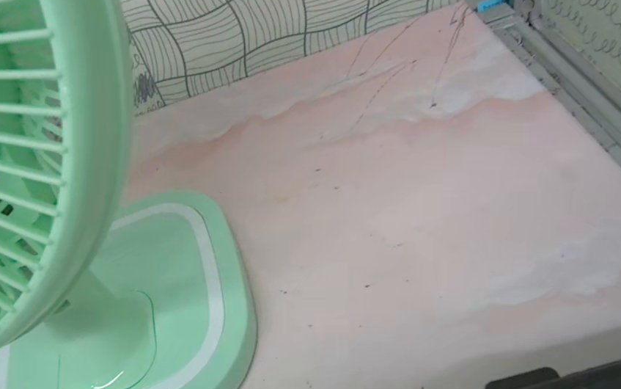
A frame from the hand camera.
- point (32, 291) depth from viewpoint: 152 mm
- point (165, 92) depth from viewpoint: 555 mm
- point (100, 366) depth from viewpoint: 278 mm
- point (543, 211) depth from viewpoint: 330 mm
- point (525, 69) depth from viewpoint: 434 mm
